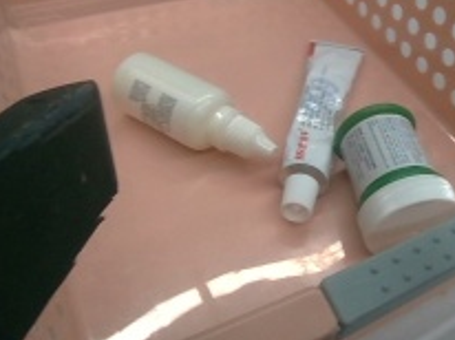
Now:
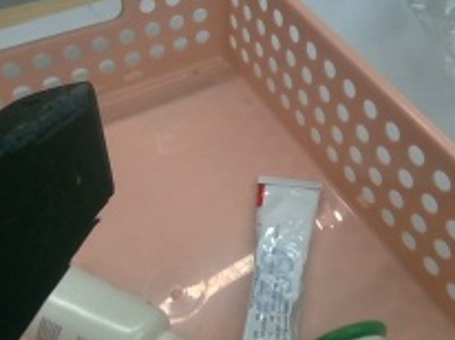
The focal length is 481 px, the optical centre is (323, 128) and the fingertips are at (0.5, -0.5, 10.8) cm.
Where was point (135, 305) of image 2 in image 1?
[206, 86]
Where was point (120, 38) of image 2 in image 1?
out of view
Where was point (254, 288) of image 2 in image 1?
[303, 98]
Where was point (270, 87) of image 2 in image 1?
out of view
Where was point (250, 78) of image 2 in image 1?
out of view
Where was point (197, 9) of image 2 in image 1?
out of view
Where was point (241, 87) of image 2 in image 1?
out of view
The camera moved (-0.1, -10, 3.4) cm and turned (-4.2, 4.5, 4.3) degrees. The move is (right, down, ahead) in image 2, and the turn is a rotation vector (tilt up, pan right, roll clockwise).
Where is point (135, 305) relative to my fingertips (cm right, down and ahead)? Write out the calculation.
Same point in image 1: (206, 86)
Lens distortion: small
With the camera's turn undone = (206, 86) rotated by (4.2, -4.5, -4.3) degrees = (160, 59)
Parallax in y = 59 - 305 = -246 px
Pixels from centre = 59 - 128 = -69 px
Depth = (focal length * move down - pixels from centre * move ahead) / parallax = (481 * (-10) - (-69) * 3.4) / (-246) = (-4810 - (-234.6)) / (-246) = -4575.4 / (-246) = 18.6 cm
Right of the camera = (x - centre x) * depth / focal length = (135 - 323) * 18.6 / 481 = -7.3 cm
Down from the camera = (y - centre y) * depth / focal length = (305 - 128) * 18.6 / 481 = 6.8 cm
From the fingertips = (right, down, depth) - fingertips = (-7.3, 6.8, 18.6) - (0.5, -0.5, 10.8) = (-7.8, 7.3, 7.8) cm
Between the fingers? no
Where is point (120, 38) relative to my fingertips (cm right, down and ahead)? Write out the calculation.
Same point in image 1: out of view, so can't triangulate
Estimated depth ≈ 26.8 cm
Right of the camera = (x - centre x) * depth / focal length = (120 - 323) * 26.8 / 481 = -11.3 cm
Down from the camera = (y - centre y) * depth / focal length = (38 - 128) * 26.8 / 481 = -5.0 cm
From the fingertips = (right, down, depth) - fingertips = (-11.3, -5.0, 26.8) - (0.5, -0.5, 10.8) = (-11.8, -4.5, 16.0) cm
Between the fingers? no
